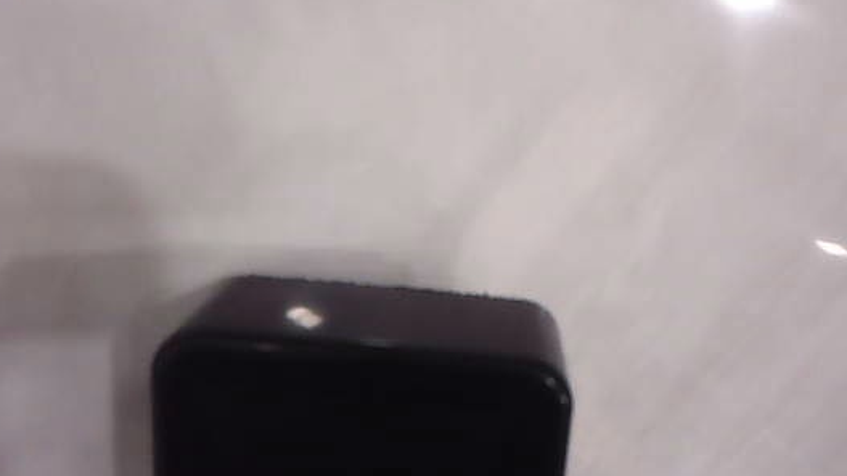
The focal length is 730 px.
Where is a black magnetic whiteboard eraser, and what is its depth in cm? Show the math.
Location: (359, 452)
Opposite edges: (155, 467), (564, 467)
Size in the image = 564 − 155 = 409 px
True size ≈ 5.3 cm
Distance from the camera = focal length × true size / size in the image = 730 × 5.3 / 409 = 9.5 cm
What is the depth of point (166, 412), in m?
0.09
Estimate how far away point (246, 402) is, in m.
0.09
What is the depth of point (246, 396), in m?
0.09
